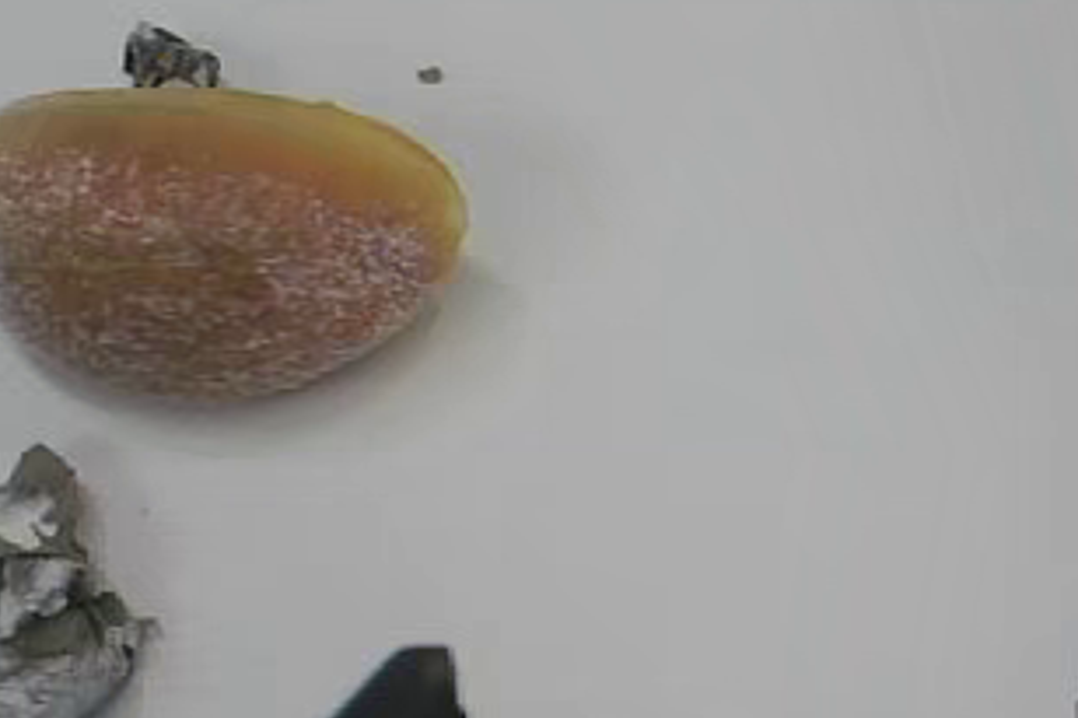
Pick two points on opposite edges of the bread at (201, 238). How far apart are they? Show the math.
True size ≈ 6.8 cm
Endpoints: (201, 89), (201, 401)
Apparent size = 401 − 89 = 312 px
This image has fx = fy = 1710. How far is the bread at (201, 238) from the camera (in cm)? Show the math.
Distance from the camera = focal length × true size / apparent size = 1710 × 6.8 / 312 = 37.3 cm
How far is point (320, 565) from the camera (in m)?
0.37
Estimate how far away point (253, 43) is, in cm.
46.3
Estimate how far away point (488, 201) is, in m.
0.43
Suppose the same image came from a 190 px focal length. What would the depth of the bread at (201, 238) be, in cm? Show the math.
Distance from the camera = focal length × true size / apparent size = 190 × 6.8 / 312 = 4.1 cm
